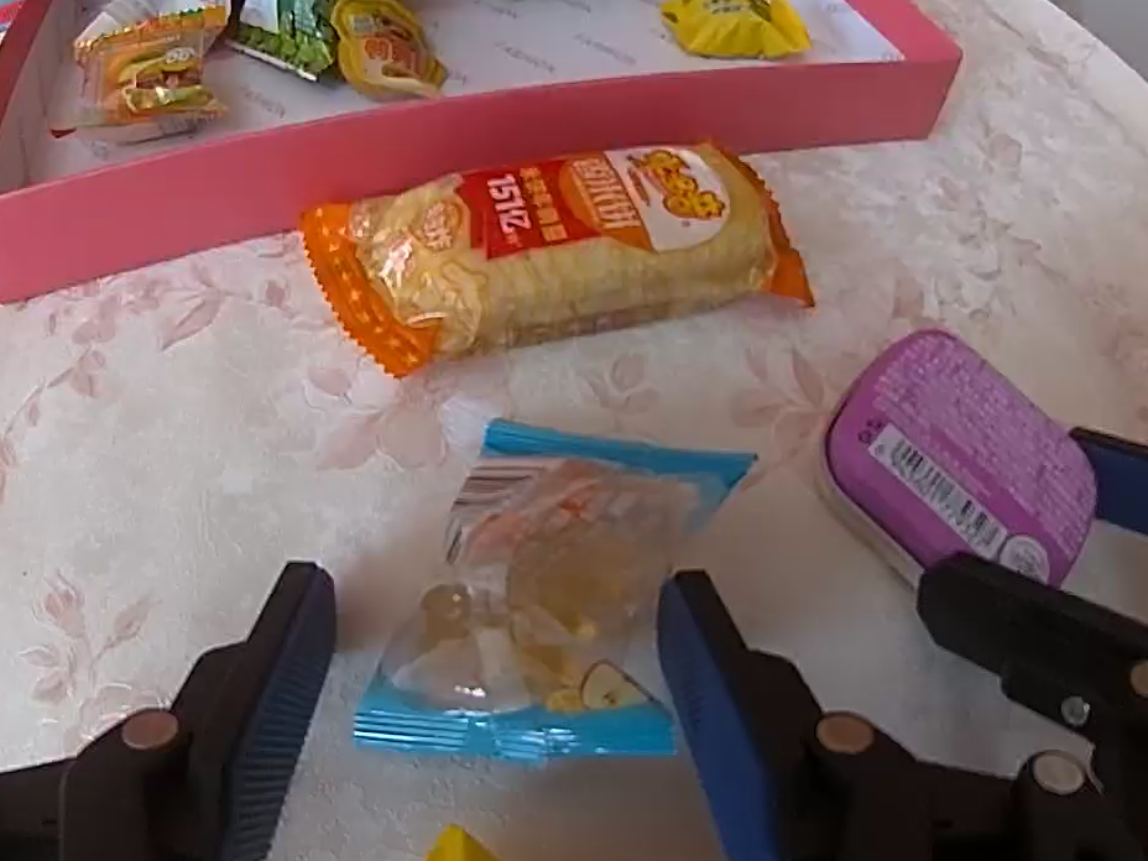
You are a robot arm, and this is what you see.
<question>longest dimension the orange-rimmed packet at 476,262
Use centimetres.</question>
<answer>I'd put the orange-rimmed packet at 476,262 at 9.9 centimetres.</answer>
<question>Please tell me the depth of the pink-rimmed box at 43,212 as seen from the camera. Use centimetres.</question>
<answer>Its depth is about 14.4 centimetres.</answer>
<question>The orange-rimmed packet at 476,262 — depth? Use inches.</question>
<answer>Somewhere near 5.7 inches.</answer>
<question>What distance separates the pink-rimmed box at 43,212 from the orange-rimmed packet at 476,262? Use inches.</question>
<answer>The distance is about 3.8 inches.</answer>
